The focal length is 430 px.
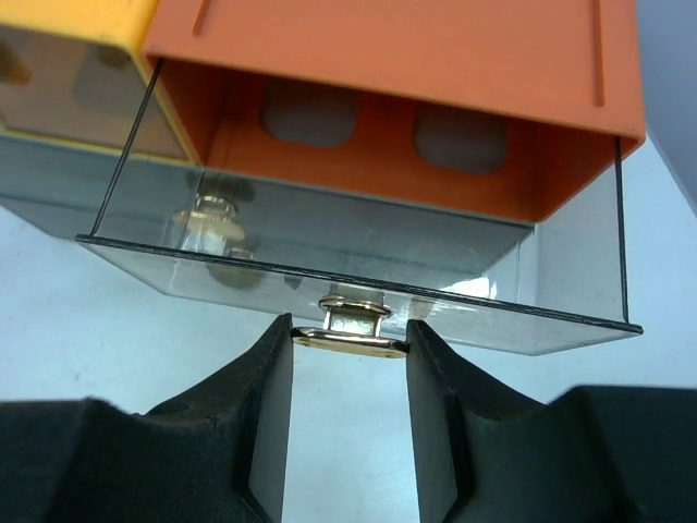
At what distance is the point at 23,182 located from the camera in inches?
9.68

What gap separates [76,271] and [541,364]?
0.381m

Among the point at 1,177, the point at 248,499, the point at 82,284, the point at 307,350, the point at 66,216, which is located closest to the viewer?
the point at 248,499

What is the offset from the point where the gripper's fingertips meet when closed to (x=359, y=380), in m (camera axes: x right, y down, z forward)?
(0.007, 0.066, 0.181)

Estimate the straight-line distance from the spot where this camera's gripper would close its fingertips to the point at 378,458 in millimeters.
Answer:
203

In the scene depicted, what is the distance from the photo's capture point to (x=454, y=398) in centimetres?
7.7

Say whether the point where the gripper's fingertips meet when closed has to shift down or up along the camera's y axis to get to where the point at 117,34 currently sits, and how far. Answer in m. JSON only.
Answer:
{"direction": "up", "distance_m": 0.100}

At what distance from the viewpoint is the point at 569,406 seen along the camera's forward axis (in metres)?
0.034

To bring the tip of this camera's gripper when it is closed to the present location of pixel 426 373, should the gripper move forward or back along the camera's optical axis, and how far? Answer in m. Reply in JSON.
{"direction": "back", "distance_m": 0.055}

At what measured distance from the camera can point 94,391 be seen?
12.27 inches

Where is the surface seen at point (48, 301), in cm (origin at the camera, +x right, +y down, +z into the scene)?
(-23.8, 2.9, 33.0)

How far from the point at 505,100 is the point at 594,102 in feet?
0.103

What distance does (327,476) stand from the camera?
1.003ft

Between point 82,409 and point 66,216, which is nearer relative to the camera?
point 82,409

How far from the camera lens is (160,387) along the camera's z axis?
0.317m

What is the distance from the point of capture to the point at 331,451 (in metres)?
0.311

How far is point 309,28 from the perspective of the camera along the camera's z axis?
145 mm

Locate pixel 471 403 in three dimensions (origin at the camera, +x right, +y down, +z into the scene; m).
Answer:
(0.020, 0.024, 0.075)

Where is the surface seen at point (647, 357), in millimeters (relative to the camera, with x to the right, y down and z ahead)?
(245, 78, 353)

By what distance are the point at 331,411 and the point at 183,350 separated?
122 mm

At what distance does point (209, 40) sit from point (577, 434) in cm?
15.2

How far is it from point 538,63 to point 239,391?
144mm

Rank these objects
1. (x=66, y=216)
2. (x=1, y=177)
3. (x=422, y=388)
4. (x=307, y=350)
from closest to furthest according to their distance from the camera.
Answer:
(x=422, y=388) → (x=307, y=350) → (x=1, y=177) → (x=66, y=216)

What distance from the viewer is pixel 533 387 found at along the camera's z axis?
33.8cm

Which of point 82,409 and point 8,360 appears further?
point 8,360

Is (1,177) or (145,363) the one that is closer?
(1,177)

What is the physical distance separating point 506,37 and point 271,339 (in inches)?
5.18
